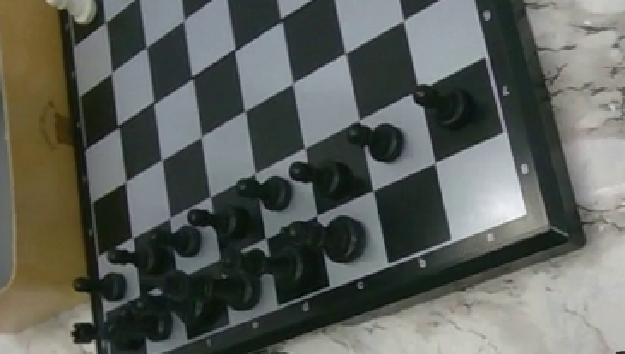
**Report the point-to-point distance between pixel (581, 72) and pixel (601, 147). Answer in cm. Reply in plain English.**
~3.1 cm

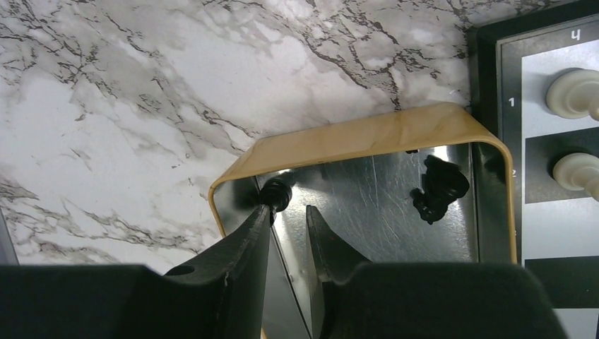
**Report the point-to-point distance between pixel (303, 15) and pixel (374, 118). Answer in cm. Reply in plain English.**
~5.7 cm

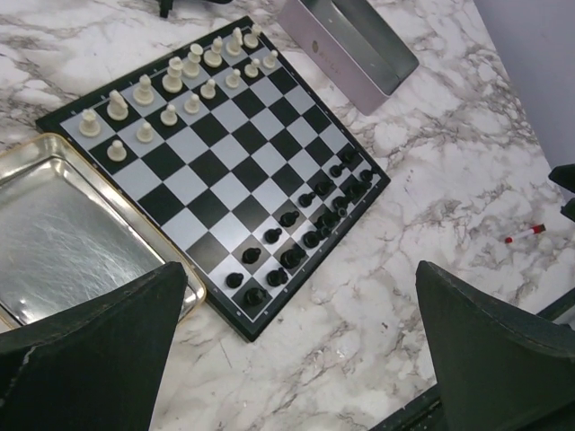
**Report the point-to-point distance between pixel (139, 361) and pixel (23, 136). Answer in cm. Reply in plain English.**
~34.3 cm

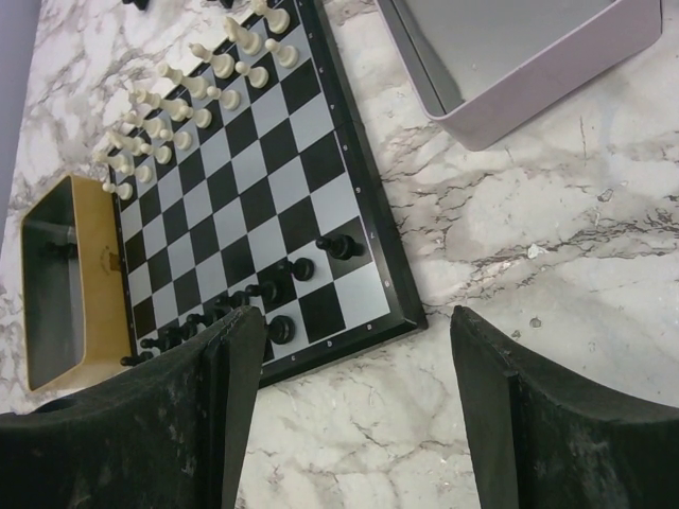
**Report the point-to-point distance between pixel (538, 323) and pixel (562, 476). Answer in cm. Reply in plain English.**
~18.7 cm

